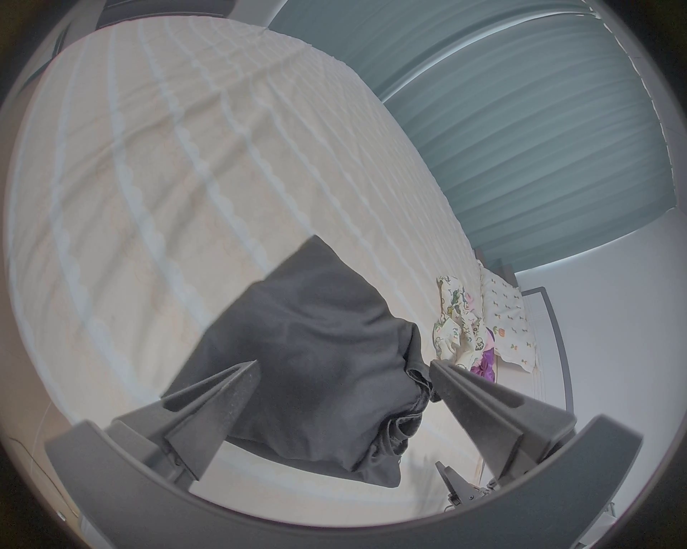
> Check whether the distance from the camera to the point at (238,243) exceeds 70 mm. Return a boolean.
true
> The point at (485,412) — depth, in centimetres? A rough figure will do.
4 cm
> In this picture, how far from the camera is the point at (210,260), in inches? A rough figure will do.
6 in
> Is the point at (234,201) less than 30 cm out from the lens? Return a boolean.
true
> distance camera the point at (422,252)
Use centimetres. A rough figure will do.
46 cm
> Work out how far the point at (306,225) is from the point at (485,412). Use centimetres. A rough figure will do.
23 cm
